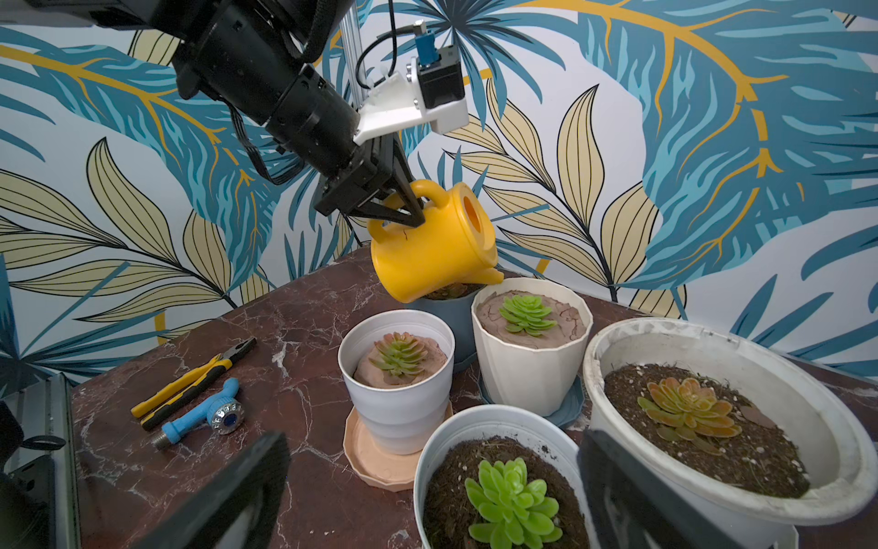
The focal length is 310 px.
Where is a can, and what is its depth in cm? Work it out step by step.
Location: (427, 246)
Endpoints: (370, 250), (492, 224)
Size in pixels = sqrt((492 - 370)**2 + (250 - 224)**2) = 125 px
Actual size ~ 14.2 cm
Distance = focal length * actual size / size in pixels = 310 * 14.2 / 125 = 35.2 cm
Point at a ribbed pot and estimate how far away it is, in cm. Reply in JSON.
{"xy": [532, 375], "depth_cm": 32.8}
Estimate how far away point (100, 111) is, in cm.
49.7
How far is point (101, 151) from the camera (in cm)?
50.7
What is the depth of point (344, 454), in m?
0.373
